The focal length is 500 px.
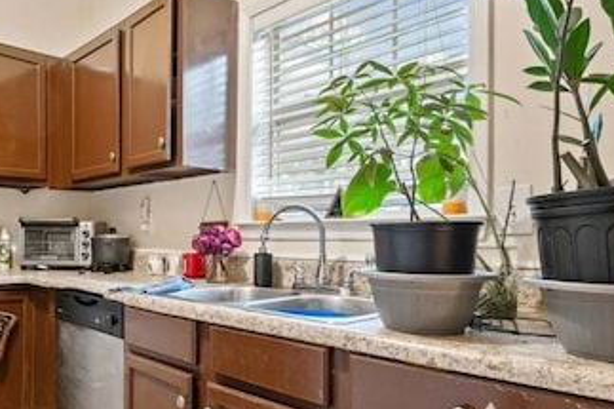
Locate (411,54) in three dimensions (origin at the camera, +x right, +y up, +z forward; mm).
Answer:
(327, 501, 1833)

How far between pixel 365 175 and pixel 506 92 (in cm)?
62

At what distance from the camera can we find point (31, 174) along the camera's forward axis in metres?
2.57

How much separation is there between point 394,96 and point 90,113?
1.61 metres

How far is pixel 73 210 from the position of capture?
122 inches

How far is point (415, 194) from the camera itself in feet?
4.37

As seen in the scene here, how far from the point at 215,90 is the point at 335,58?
0.55m

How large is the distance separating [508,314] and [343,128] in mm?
566

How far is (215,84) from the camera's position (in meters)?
2.23

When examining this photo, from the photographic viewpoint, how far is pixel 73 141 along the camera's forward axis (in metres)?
2.63

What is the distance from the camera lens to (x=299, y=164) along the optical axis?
2108mm

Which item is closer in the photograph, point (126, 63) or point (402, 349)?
point (402, 349)

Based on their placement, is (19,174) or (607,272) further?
(19,174)

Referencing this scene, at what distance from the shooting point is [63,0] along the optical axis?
125 inches

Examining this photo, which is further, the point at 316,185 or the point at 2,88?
the point at 2,88

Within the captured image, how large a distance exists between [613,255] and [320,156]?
1292 mm

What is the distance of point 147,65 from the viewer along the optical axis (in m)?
2.20

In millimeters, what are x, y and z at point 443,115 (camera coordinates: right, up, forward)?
(338, 228, 1425)

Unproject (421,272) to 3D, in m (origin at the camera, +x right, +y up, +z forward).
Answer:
(0.22, -0.14, 1.08)

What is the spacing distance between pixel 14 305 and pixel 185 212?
957mm

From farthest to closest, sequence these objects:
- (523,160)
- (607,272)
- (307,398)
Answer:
(523,160), (307,398), (607,272)

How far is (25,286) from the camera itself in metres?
2.21

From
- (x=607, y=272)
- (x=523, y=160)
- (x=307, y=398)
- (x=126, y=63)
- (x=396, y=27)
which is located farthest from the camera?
(x=126, y=63)
